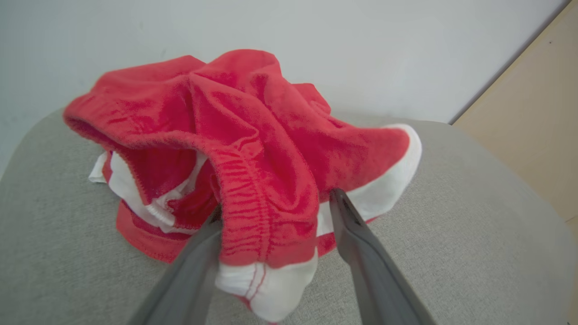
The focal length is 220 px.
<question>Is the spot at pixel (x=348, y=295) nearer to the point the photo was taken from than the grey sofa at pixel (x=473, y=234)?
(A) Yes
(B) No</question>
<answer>(A) Yes</answer>
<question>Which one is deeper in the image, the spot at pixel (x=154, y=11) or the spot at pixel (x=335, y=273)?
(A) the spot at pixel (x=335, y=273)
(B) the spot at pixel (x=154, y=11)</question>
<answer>(B) the spot at pixel (x=154, y=11)</answer>
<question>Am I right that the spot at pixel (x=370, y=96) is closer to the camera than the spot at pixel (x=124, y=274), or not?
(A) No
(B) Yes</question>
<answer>(A) No</answer>
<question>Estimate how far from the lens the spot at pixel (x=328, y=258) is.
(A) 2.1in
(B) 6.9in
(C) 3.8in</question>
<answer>(B) 6.9in</answer>
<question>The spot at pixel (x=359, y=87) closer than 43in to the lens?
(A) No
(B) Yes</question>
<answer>(B) Yes</answer>
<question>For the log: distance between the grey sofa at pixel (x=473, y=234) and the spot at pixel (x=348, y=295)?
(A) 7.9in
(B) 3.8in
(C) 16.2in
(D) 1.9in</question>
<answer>(A) 7.9in</answer>
